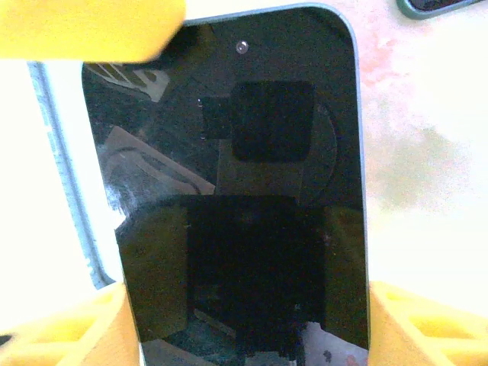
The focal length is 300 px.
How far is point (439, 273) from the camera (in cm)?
15.6
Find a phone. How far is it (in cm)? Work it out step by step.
Location: (226, 137)
Edge pixels: (114, 211), (361, 176)
Apparent size = sqrt((361 - 114)^2 + (211 - 176)^2) = 249 px
Real size ≈ 6.8 cm
Distance = focal length * real size / apparent size = 300 * 6.8 / 249 = 8.2 cm
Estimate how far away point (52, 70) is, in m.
0.150
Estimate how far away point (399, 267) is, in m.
0.156
